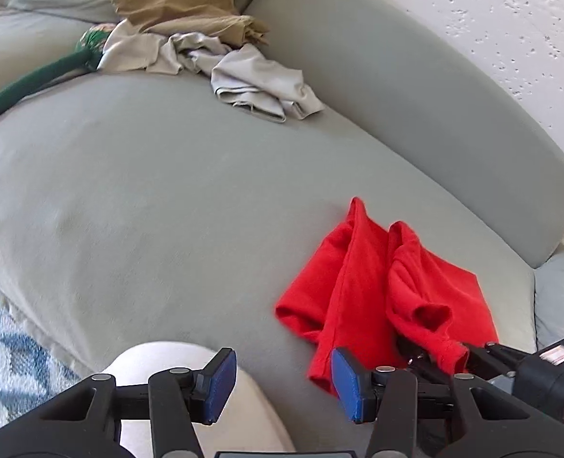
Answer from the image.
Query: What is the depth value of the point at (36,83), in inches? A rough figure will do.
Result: 14
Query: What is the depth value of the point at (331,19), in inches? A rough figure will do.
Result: 26
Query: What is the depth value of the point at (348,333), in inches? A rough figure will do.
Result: 10
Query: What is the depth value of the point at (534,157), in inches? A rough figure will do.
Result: 25
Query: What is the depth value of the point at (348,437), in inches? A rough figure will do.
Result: 9
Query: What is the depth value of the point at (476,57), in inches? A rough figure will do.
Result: 27
